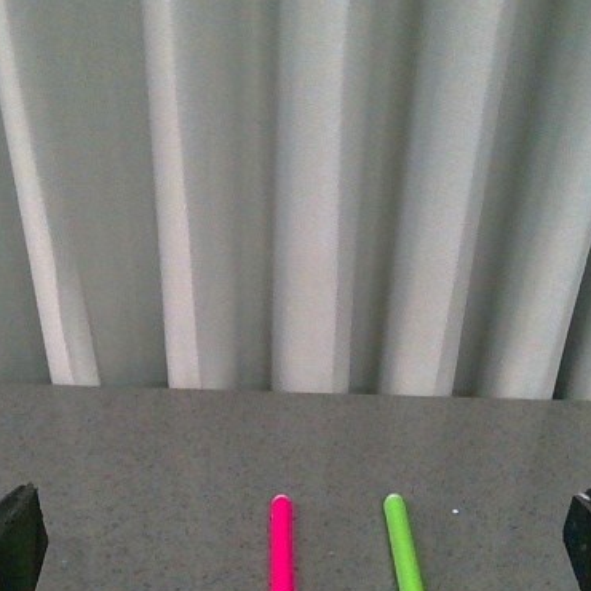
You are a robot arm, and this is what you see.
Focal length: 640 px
If a sheet slid horizontally across the camera's lens and covered the pink pen seen at (281, 548) before the green marker seen at (406, 564), which side did it come in from, right or left?
Left.

If you stood in front of the camera, facing it, which way, right or left, would you turn your head to look straight at the green marker seen at (406, 564)?
Left.

